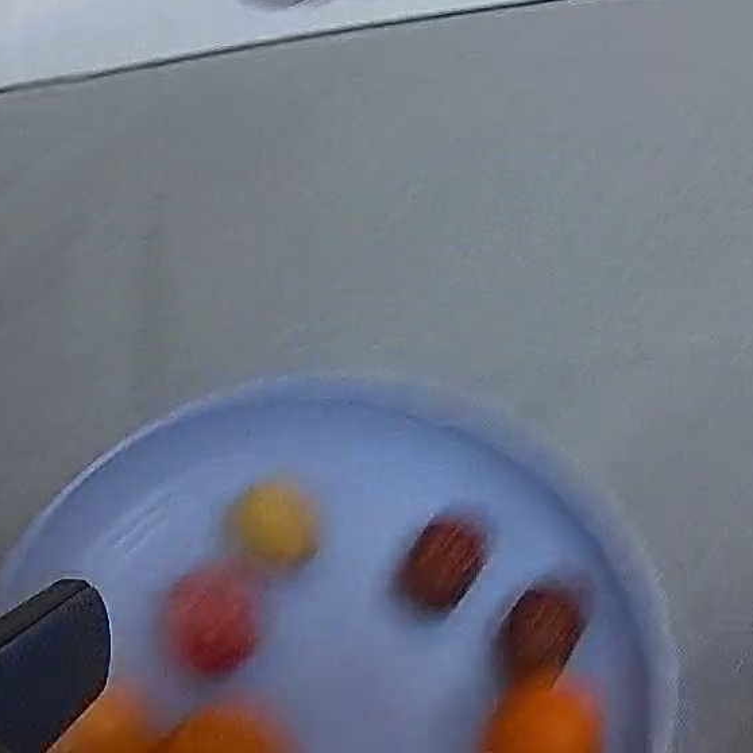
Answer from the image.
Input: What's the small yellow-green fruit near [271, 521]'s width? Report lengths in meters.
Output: 0.027 m
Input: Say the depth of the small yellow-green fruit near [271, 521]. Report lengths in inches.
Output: 11.5 in
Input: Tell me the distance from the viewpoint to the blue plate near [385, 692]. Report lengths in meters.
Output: 0.275 m
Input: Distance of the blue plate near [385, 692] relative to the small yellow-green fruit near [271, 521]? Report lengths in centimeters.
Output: 6.1 cm
